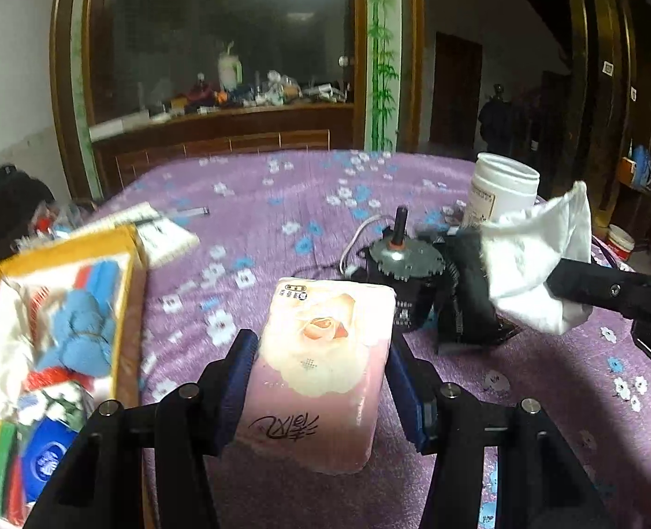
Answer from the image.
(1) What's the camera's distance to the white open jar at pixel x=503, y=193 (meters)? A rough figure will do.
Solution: 0.26 meters
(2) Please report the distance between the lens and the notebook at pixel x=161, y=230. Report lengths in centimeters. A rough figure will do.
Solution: 33 centimeters
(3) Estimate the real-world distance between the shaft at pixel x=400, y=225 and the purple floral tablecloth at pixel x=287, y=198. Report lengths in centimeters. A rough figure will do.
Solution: 25 centimeters
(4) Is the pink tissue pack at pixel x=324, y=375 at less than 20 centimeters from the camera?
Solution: yes
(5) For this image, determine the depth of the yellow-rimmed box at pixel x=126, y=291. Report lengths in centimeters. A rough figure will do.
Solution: 17 centimeters
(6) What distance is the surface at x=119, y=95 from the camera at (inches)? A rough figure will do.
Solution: 38 inches
